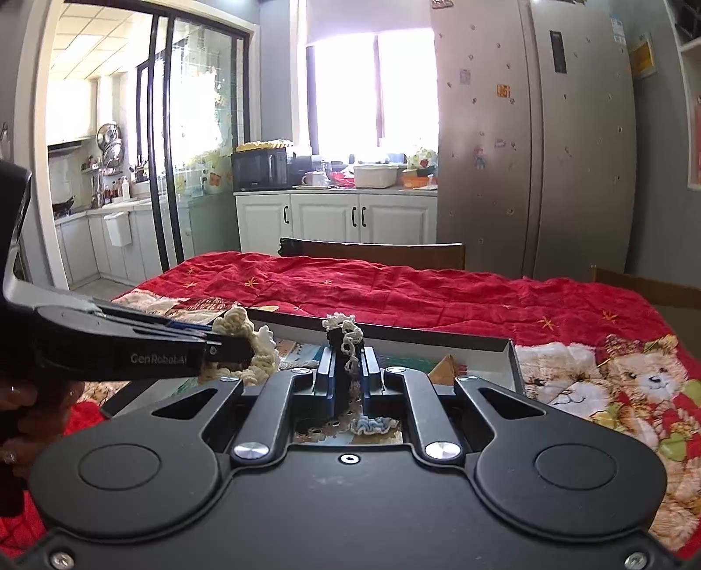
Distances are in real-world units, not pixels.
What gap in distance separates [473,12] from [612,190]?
3.098 ft

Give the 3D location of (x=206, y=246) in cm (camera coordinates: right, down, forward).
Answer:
(-98.9, -20.9, 211.1)

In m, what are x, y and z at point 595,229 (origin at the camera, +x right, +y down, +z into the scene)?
(1.033, -0.197, 1.071)

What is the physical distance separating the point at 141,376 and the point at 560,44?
157.0cm

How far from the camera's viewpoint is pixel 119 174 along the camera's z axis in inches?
119.61

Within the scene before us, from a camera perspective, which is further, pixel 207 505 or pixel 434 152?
pixel 434 152

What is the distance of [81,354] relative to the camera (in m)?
0.085

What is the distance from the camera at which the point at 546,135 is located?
104.4 centimetres

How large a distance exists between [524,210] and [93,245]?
12.882 ft

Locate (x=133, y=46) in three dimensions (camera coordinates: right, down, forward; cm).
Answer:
(-215.9, -229.8, 209.7)

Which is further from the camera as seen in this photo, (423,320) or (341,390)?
(423,320)

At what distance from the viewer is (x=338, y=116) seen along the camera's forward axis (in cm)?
216.3

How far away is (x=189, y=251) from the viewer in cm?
198.1

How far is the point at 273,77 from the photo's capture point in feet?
6.900

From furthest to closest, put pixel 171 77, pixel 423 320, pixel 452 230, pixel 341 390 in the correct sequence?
pixel 171 77 > pixel 452 230 > pixel 423 320 > pixel 341 390

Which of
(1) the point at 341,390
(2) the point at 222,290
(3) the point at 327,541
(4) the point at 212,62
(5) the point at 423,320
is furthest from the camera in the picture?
(4) the point at 212,62

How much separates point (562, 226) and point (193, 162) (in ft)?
7.015

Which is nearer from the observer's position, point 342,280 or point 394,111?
point 342,280

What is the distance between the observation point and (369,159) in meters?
2.058

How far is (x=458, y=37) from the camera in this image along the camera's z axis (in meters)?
1.022

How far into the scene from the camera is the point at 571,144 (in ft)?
3.317

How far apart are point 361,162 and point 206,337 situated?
2065mm
